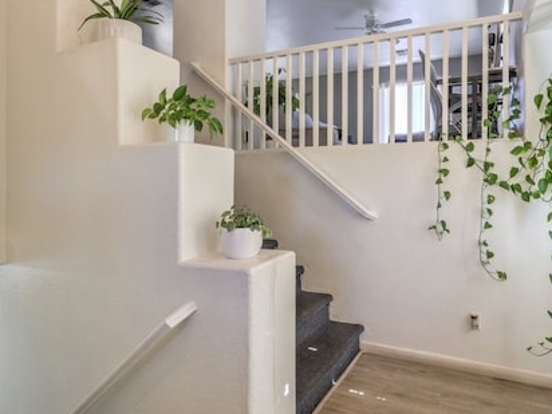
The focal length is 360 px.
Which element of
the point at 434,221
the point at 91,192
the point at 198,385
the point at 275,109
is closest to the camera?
the point at 198,385

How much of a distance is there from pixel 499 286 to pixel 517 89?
1.30 meters

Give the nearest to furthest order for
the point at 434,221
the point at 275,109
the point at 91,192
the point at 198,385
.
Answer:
the point at 198,385 < the point at 91,192 < the point at 434,221 < the point at 275,109

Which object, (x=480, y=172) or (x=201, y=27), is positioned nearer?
(x=480, y=172)

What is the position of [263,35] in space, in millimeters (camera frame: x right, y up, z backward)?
(-106, 1683, -3500)

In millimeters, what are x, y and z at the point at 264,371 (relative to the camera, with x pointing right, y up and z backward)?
(-29, -632, -1473)

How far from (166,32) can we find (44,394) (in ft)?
17.9

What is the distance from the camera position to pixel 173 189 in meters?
1.58

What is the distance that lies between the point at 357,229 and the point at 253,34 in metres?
2.13

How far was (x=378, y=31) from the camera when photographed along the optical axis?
5050mm

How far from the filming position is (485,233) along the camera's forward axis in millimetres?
2101

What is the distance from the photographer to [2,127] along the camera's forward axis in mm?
2207

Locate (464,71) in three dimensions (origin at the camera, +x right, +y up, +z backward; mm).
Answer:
(1291, 927, -2246)

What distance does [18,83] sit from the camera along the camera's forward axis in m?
2.14

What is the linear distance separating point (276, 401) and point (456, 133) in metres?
1.96

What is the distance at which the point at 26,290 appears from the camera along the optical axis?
7.09 feet

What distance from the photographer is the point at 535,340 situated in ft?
6.57

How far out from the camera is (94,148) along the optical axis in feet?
5.97

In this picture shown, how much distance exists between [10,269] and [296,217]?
1690mm

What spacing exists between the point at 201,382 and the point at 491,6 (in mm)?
5856

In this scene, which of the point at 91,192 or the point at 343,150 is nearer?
the point at 91,192

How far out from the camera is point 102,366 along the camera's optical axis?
1.87 m

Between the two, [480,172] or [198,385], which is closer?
[198,385]
